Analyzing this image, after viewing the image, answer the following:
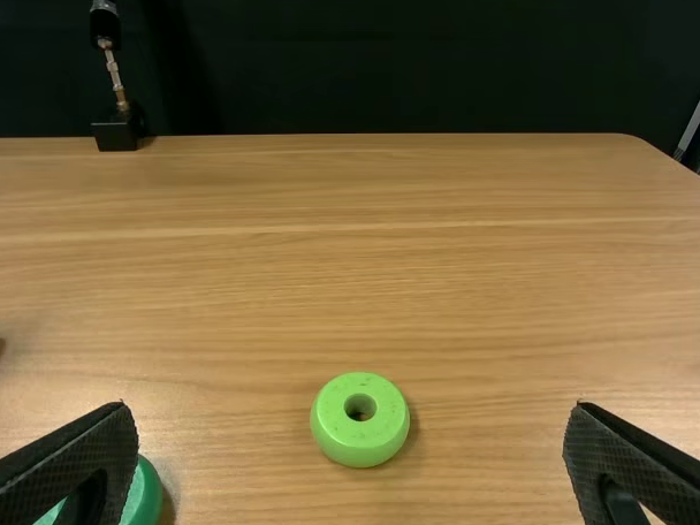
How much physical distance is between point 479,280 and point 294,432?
0.194 m

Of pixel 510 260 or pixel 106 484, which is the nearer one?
pixel 106 484

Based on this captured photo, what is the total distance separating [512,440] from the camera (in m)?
0.248

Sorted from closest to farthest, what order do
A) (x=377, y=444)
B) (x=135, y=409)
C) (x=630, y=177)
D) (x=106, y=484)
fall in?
(x=106, y=484) → (x=377, y=444) → (x=135, y=409) → (x=630, y=177)

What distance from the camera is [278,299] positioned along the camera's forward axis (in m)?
0.337

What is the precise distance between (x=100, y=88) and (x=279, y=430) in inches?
25.35

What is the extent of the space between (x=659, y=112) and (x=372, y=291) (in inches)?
28.10

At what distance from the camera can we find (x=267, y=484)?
0.738ft

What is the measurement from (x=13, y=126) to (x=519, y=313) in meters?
0.786

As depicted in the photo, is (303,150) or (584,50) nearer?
(303,150)

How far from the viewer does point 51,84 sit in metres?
0.660

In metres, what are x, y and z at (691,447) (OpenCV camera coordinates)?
(0.191, 0.104, 0.248)

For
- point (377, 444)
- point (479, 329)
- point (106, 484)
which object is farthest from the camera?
point (479, 329)

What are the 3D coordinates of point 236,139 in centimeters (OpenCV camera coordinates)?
(-14.7, -16.0, 58.0)

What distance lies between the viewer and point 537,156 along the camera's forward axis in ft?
1.849

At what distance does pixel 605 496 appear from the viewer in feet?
0.266

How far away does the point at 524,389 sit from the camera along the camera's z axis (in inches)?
10.89

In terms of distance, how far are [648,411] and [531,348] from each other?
75mm

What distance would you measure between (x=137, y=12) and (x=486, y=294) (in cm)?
61.3

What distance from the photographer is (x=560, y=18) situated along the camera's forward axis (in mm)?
662

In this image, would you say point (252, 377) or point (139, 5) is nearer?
point (252, 377)

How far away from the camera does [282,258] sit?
0.378 metres

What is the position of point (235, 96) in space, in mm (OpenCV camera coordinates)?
(-178, -259, 693)
